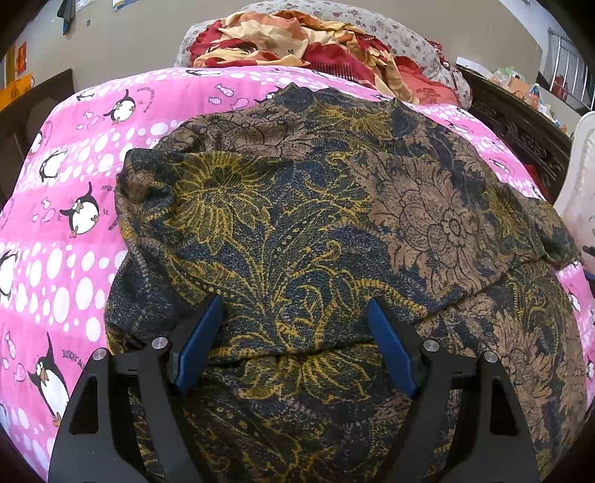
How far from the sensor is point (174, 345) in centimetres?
6.9

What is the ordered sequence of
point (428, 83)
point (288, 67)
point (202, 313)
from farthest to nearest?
point (428, 83) → point (288, 67) → point (202, 313)

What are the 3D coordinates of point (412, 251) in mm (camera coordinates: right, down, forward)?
(74, 6, 131)

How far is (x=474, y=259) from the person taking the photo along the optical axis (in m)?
0.134

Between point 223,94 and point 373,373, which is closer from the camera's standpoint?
point 373,373

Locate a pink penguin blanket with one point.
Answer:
[74, 222]

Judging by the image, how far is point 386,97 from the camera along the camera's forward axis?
0.336m

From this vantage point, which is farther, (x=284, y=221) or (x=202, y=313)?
(x=284, y=221)

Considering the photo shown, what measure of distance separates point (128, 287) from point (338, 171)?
0.156m

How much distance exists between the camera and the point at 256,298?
11.3 centimetres

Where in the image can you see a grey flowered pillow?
(394,33)

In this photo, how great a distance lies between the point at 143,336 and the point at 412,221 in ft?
0.565

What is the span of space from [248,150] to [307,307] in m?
0.130

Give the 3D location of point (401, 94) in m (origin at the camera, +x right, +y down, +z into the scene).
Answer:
(0.376, -0.519, 0.616)

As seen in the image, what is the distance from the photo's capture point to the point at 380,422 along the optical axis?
0.075m

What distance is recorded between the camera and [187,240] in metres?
0.129

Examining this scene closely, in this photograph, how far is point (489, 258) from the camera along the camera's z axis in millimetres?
139

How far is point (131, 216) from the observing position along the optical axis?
117 mm
